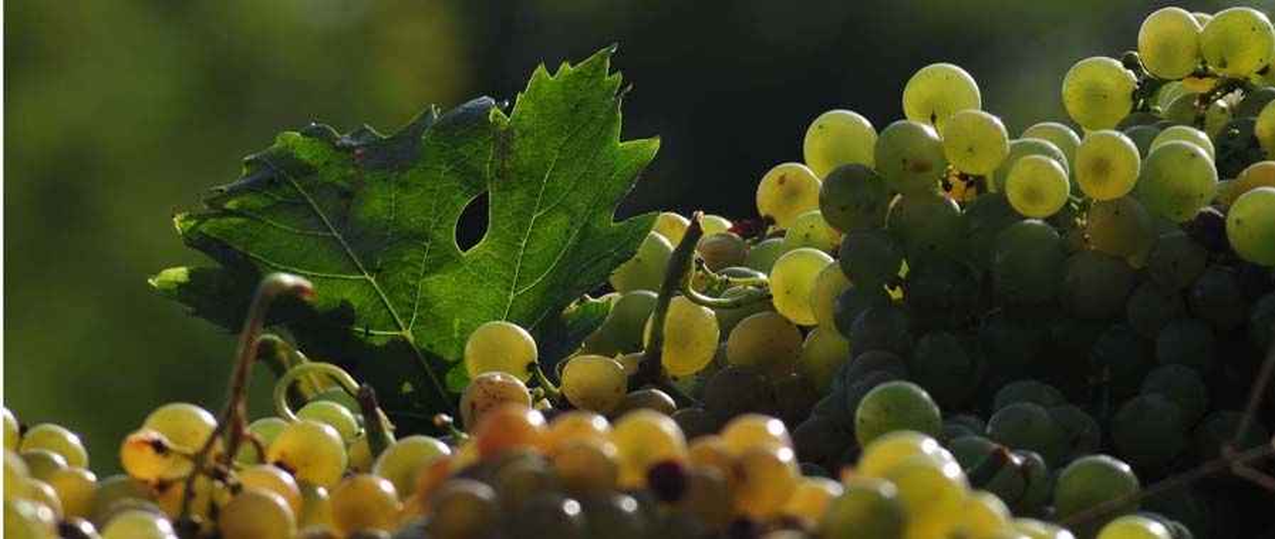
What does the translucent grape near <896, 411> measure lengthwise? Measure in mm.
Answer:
around 15 mm
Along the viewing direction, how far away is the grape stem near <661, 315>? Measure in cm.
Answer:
around 59.4 cm
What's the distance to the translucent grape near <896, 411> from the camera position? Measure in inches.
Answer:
around 20.4 in
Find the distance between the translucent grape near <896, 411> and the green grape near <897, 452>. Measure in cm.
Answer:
around 8.4 cm
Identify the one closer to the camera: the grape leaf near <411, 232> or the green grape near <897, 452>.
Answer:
the green grape
